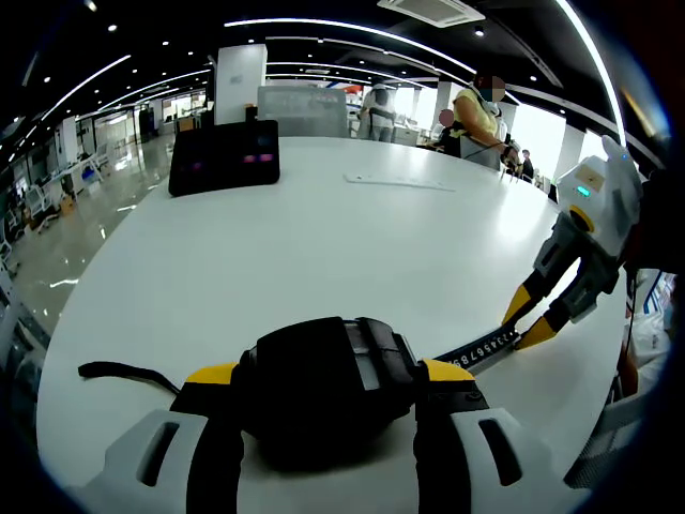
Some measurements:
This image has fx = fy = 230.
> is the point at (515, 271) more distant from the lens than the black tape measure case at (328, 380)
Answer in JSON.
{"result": true}
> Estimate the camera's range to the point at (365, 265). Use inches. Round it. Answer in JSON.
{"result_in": 10}
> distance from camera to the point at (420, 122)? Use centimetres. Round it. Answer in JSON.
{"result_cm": 515}
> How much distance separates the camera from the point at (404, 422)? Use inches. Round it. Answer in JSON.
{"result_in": 5}
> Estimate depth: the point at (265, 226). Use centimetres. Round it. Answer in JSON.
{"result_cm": 30}
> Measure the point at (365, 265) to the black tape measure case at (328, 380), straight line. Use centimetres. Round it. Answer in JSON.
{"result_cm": 19}
